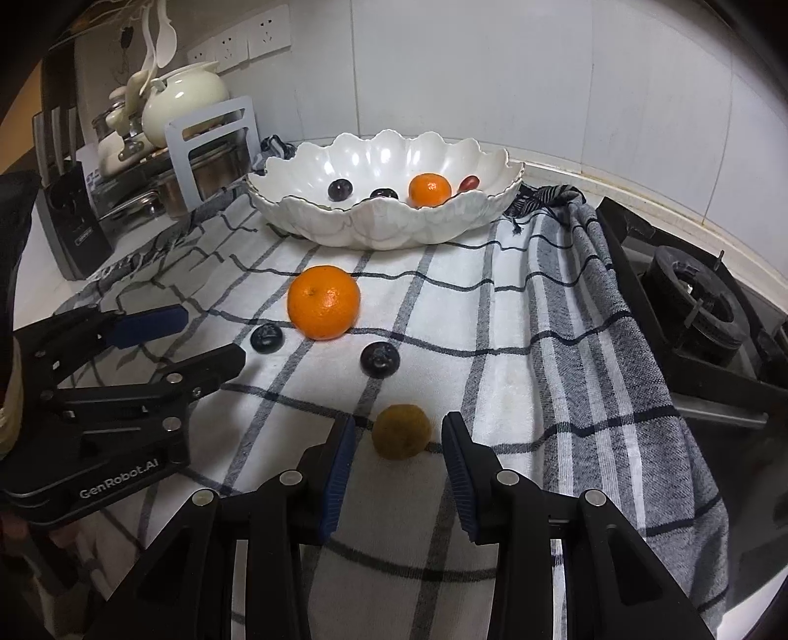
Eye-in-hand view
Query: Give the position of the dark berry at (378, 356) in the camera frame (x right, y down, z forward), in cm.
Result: (-1.1, 1.0, 16.6)
